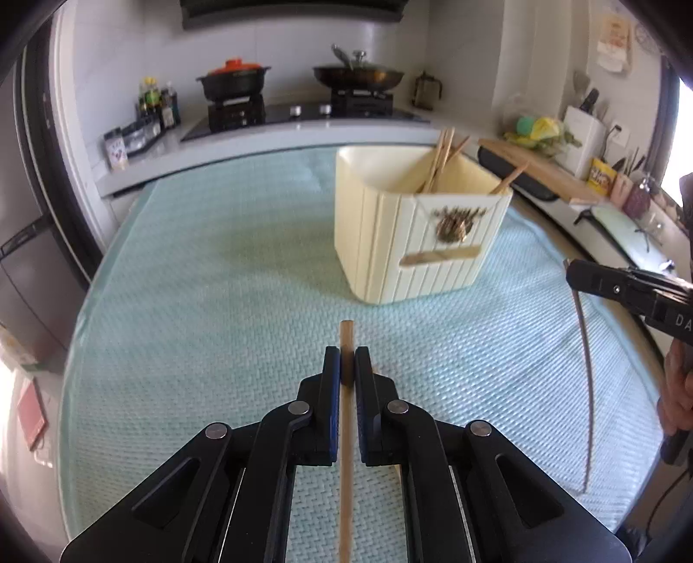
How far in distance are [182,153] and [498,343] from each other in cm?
69.7

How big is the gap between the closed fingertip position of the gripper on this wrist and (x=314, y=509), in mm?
124

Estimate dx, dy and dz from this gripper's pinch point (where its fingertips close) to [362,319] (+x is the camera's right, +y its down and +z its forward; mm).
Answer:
(18, -3, 127)

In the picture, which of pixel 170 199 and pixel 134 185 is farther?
pixel 134 185

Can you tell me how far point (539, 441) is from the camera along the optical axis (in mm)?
165

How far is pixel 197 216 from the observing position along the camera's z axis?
380 mm

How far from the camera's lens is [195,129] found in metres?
0.621

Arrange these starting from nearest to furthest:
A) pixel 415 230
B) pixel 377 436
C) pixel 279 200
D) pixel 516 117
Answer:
1. pixel 377 436
2. pixel 415 230
3. pixel 279 200
4. pixel 516 117

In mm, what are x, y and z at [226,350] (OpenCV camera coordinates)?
(-110, 59, 227)

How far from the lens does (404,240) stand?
212mm

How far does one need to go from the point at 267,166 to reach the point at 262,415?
492 mm

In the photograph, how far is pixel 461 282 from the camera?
280mm

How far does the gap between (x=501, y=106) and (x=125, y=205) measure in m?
1.232

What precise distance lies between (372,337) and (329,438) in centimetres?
17.9

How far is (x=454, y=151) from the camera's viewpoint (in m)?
0.278

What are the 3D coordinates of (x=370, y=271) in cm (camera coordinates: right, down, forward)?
(2.4, -1.4, 24.1)

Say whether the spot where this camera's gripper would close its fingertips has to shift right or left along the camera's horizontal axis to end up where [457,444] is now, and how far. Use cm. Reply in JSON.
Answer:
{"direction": "right", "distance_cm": 3.4}

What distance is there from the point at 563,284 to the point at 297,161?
1.833ft

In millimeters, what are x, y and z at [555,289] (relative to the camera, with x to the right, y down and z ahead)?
(305, 4, 300)

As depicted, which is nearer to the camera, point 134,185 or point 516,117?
point 134,185

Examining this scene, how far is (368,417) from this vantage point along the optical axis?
0.248 ft

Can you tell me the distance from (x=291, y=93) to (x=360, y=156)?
0.956 meters

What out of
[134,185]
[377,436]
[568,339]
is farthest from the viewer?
[134,185]

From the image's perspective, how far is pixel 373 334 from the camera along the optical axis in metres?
0.247

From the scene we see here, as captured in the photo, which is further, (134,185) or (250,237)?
(134,185)

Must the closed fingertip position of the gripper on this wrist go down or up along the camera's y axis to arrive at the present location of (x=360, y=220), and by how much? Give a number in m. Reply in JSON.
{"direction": "up", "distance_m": 0.091}

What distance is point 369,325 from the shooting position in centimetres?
25.4
